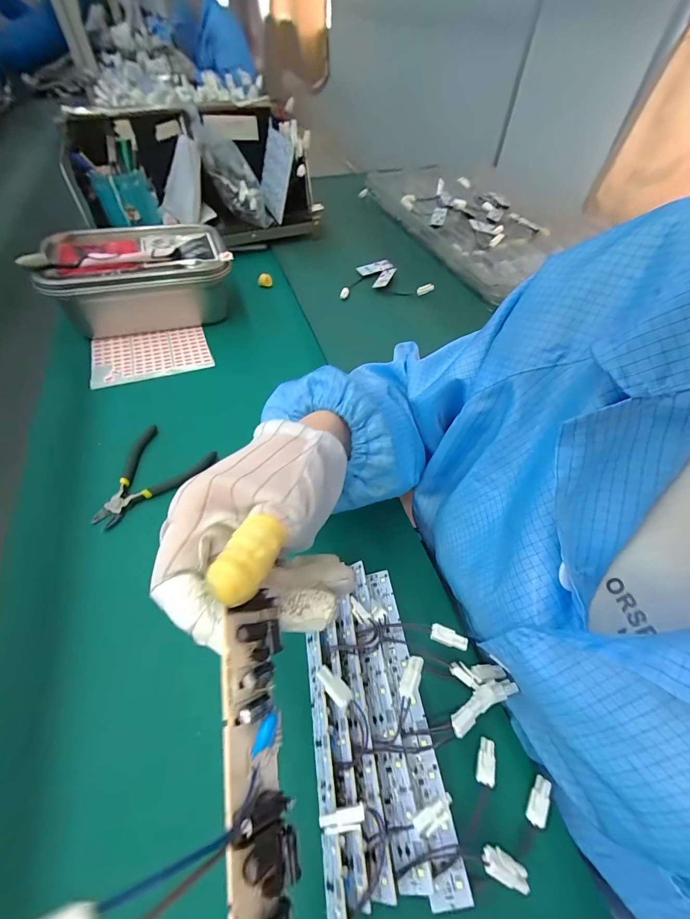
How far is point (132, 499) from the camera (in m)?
0.369
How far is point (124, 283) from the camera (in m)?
0.478
